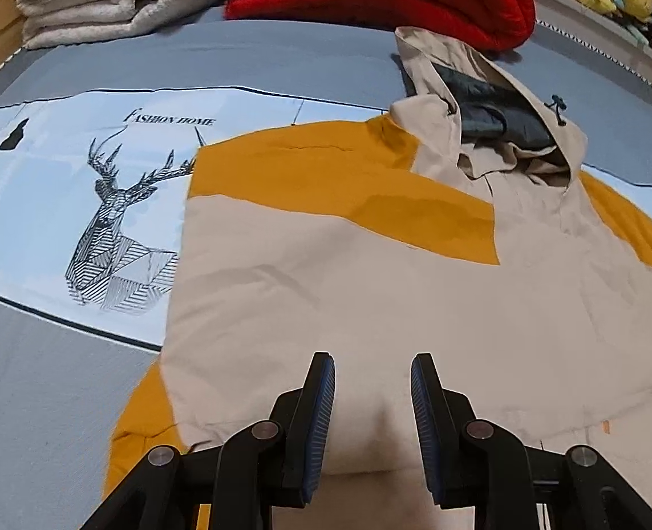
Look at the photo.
1. I'm checking: pixel (142, 296) further than 100 millimeters from the camera? Yes or no?
Yes.
2. What depth would a depth sensor at the camera report for pixel (89, 239)? No need to be exact.
Depth: 274 millimeters.
3. I'm wondering how far pixel (460, 495) is from pixel (142, 296). No need to be exact.
approx 260 millimeters
4. what is distance between pixel (187, 477) and pixel (437, 314)
No need to be exact.
Approximately 210 millimeters.
5. closer one? pixel (460, 495) / pixel (299, 189)
Pixel (460, 495).
6. Between pixel (437, 314) and pixel (363, 466), which is nearer the lens?
Pixel (363, 466) is nearer the lens.
7. how far away is pixel (187, 477) from the camera in this shot
No need to be exact.
That's 70 millimeters.
